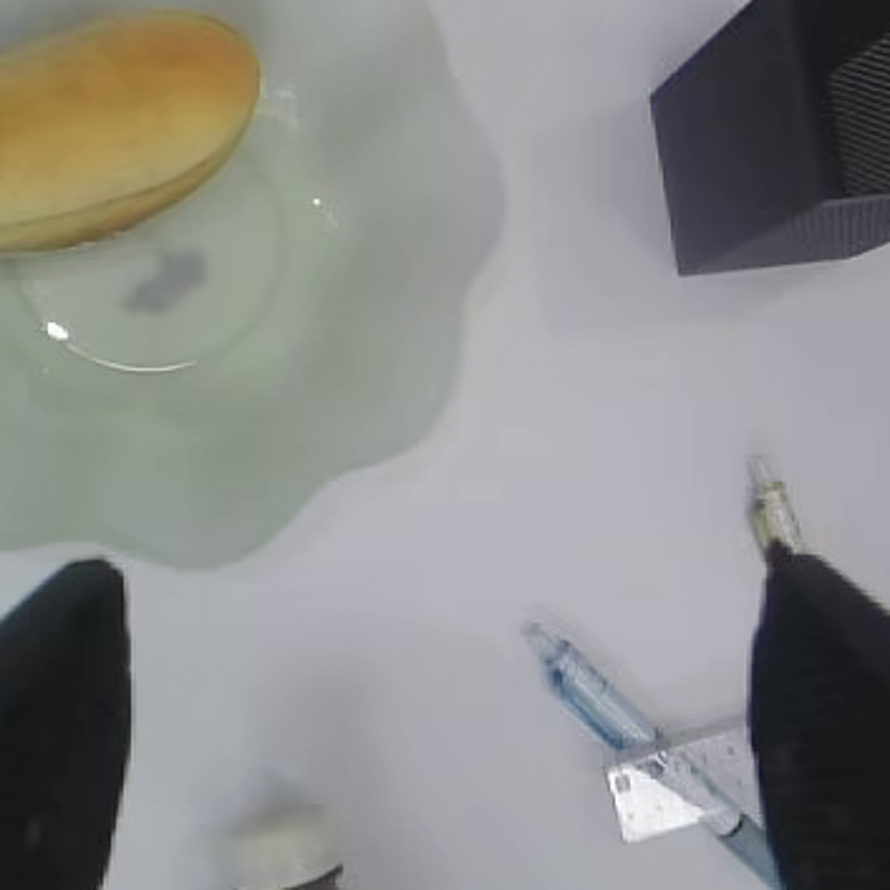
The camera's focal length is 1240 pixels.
### how far left or right do the fingers have to go to be in line with the white cap
Round it.
Left 4 cm

### How far forward of the tool tip is the white cap, along the tool axis? Round it.
18 cm

### In this wrist-cam shot, should you move up or down to point straight at the white cap?
Down

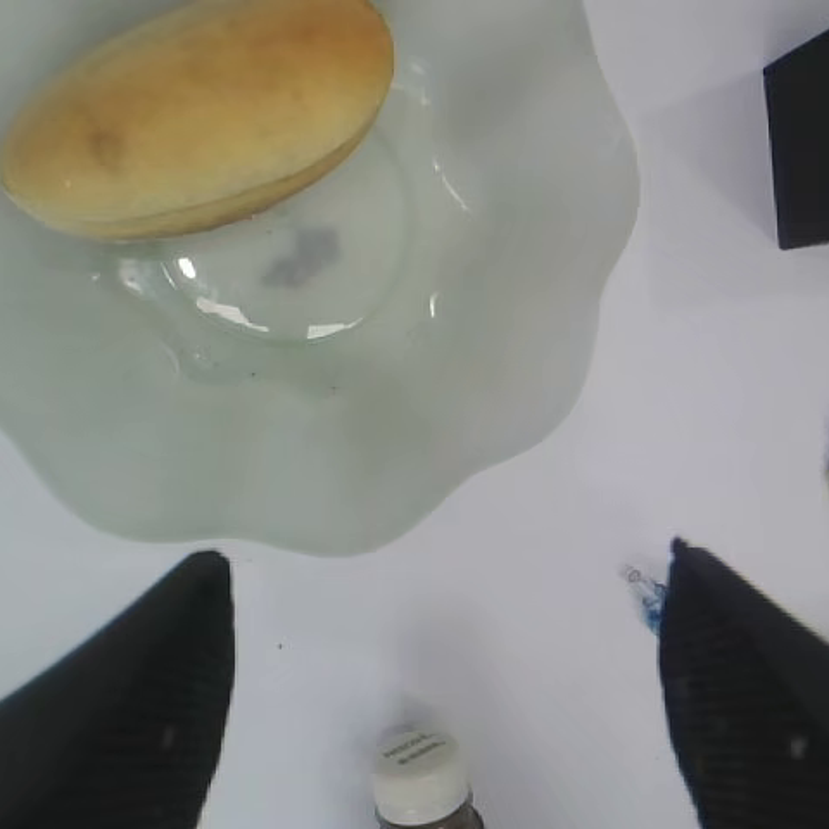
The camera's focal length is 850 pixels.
### How far forward of the tool tip is the white cap, along the tool axis? Round it.
11 cm

### In this wrist-cam shot, should you move up or down to point straight at the white cap?
Down

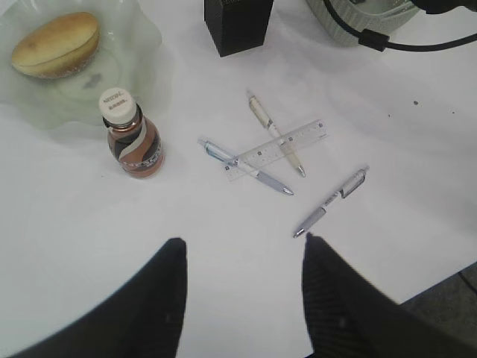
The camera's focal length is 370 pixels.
### How far forward of the tool tip is the grey pen at column 214, row 151, along the tool axis? Round it.
38 cm

